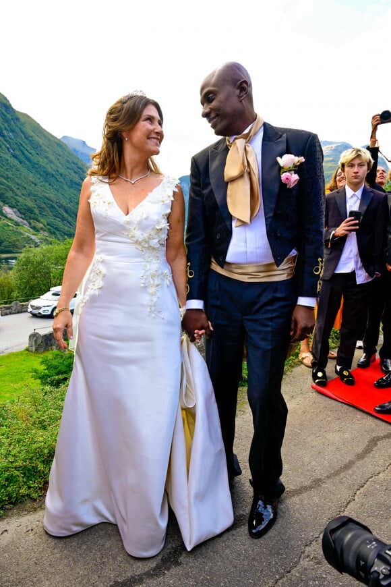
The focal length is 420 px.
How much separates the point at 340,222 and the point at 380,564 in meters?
4.10

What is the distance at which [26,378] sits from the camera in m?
7.07

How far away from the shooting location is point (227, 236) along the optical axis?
2416 mm

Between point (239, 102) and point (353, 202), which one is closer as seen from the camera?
point (239, 102)

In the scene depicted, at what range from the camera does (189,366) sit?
2.51 meters

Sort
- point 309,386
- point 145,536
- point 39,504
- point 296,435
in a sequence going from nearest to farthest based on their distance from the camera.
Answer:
point 145,536 → point 39,504 → point 296,435 → point 309,386

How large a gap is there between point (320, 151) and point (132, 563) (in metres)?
2.41

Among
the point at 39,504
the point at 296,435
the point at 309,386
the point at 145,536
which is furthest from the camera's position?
the point at 309,386

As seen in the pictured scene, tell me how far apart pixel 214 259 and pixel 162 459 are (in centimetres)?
117

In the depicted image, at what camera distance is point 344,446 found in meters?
3.38

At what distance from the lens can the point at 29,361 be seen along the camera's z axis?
9.87 metres

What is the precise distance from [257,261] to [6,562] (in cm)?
206

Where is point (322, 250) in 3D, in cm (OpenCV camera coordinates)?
(71, -24, 237)

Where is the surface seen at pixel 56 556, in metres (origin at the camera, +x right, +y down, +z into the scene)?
(-0.73, 1.39, 2.23)

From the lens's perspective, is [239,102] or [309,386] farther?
[309,386]

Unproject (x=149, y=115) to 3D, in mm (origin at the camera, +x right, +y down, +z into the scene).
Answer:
(-279, -1092, 2594)

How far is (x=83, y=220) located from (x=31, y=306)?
2586cm

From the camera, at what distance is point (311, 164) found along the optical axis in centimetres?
228

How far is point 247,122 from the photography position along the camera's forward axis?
2.34m

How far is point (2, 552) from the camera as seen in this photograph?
227cm

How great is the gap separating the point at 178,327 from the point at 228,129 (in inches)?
45.5

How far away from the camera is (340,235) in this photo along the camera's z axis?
4574 millimetres
